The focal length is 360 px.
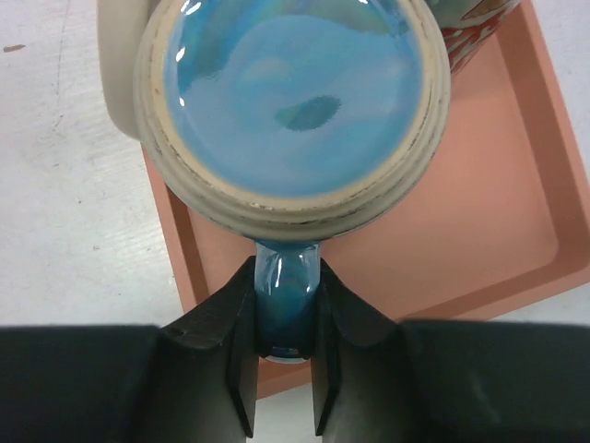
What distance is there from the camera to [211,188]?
3.51 inches

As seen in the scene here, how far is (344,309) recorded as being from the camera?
0.293 ft

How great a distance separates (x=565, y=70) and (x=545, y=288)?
154mm

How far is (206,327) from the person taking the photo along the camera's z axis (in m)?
0.077

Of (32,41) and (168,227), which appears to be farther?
(32,41)

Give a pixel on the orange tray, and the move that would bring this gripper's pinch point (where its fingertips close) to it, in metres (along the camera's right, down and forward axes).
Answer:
(489,195), offset (0.121, -0.034, 0.069)

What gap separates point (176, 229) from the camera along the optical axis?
0.182 meters

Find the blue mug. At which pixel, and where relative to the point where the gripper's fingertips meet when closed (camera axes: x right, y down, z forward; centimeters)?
(295, 92), offset (0.4, -5.1, -5.7)

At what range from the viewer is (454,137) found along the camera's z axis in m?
0.220

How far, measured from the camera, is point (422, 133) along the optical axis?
0.092 m

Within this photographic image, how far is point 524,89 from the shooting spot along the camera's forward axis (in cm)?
21.5

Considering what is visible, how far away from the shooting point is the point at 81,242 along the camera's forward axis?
21.1cm

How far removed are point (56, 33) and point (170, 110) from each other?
19.4 centimetres

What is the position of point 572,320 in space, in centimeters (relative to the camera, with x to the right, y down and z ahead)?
(17.7, 6.4, 22.7)

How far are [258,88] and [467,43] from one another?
113 mm

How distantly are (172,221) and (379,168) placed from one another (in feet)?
0.407

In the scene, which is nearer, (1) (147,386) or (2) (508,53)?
(1) (147,386)

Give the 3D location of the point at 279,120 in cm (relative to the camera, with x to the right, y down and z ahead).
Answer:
(-0.3, -2.5, 9.1)

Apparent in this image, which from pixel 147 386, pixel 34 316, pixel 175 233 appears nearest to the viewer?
pixel 147 386
